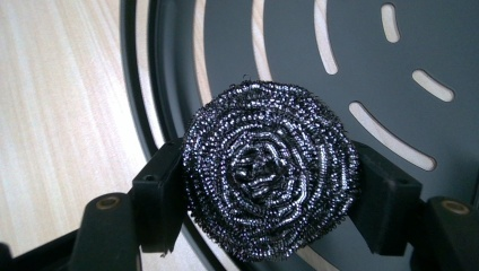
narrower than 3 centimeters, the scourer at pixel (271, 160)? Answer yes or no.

no

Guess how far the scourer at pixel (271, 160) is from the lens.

It's about 7.0 centimeters away.

